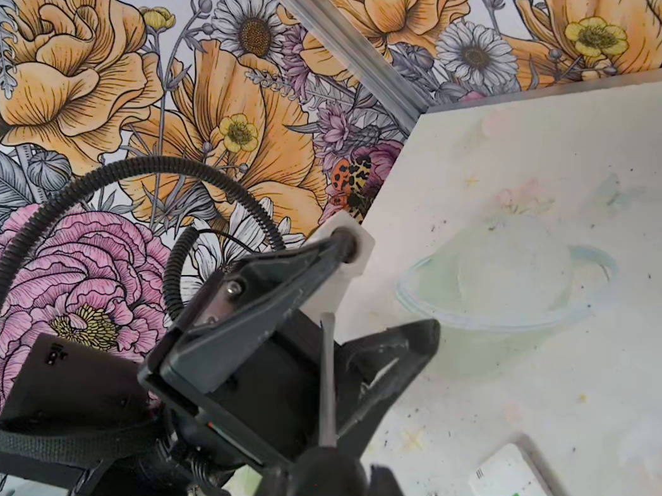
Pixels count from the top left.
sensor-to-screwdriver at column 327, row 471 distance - 8.7 centimetres
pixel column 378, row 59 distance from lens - 73.6 centimetres
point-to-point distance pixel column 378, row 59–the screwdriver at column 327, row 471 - 74.1 centimetres
